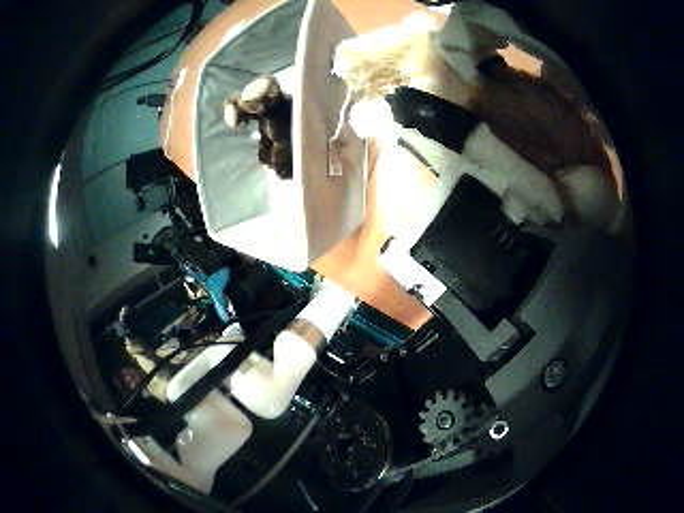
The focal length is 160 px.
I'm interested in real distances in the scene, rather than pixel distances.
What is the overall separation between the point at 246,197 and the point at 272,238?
0.479ft

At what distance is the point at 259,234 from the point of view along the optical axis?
9.34 inches

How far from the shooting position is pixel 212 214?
0.238 metres

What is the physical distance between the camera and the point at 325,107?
115 millimetres

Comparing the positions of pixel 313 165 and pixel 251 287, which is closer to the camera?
pixel 313 165

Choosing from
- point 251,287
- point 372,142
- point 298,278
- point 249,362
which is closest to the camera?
point 372,142

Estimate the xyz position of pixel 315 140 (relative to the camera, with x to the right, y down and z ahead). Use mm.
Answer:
(-19, -94, 117)

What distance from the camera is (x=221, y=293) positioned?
53.9cm

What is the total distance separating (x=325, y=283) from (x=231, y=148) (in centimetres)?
37.7

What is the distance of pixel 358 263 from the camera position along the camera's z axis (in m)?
0.319

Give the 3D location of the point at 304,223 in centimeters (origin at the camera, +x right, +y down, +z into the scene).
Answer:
(-2.8, -2.4, 13.1)

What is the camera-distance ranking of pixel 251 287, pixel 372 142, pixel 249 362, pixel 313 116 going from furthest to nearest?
pixel 251 287
pixel 249 362
pixel 372 142
pixel 313 116

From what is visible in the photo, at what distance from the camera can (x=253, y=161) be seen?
0.278 meters

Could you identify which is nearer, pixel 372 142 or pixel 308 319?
pixel 372 142

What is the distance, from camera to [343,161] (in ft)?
0.557

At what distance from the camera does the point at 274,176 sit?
1.016 feet

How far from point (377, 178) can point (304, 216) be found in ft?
0.533

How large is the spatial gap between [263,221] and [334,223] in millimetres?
188

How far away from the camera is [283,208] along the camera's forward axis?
333 millimetres

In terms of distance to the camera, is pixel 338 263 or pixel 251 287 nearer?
pixel 338 263

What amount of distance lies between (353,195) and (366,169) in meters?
0.056

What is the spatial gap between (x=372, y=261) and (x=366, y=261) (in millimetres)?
13

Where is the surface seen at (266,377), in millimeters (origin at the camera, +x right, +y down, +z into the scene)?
(-131, 227, 228)
